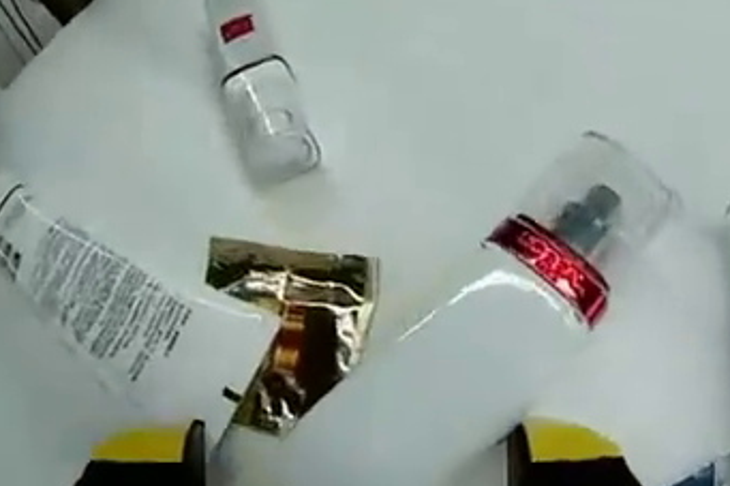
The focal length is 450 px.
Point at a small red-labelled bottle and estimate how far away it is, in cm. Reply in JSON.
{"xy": [257, 93], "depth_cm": 16.6}
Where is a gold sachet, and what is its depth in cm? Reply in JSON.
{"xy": [290, 328], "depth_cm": 14.7}
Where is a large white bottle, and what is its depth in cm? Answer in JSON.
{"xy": [420, 384], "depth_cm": 9.8}
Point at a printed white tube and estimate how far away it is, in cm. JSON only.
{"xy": [86, 290], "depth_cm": 14.7}
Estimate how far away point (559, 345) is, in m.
0.096
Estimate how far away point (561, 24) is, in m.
0.185
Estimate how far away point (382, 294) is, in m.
0.148
